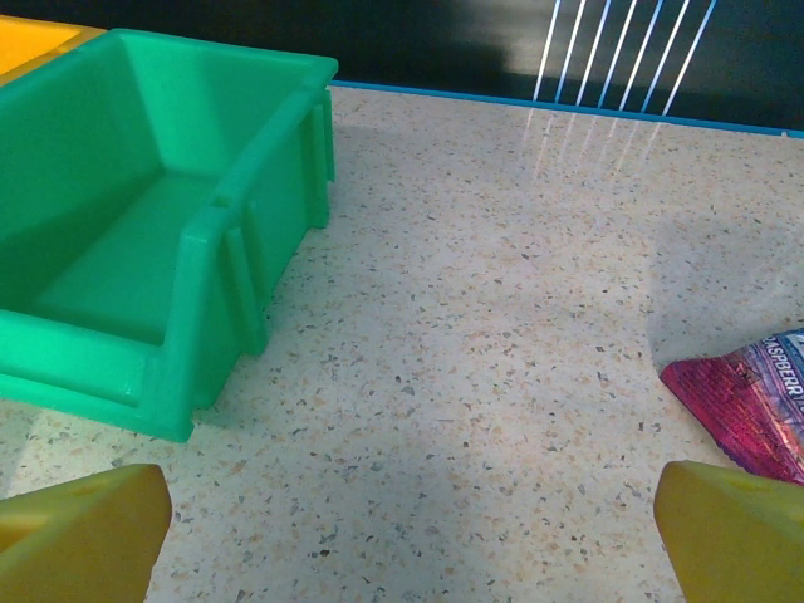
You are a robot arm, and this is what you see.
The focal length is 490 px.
1. tcp to the green bin at column 168, row 163 along the approach axis, how far
0.23 meters
2. tcp to the yellow bin at column 32, row 43 along the approach axis, how far
0.24 meters
3. Operator question: how far should I jog the arm left/right and up/down to center on the green bin at column 168, row 163?
0.14 meters left; 0.02 meters up
4. In the picture from the camera on the wrist, what's the up/down difference between the yellow bin at column 32, row 43 and the gripper's direction line?
0.08 meters up
5. The yellow bin at column 32, row 43 is to the right of the end effector, true? Yes or no?
no
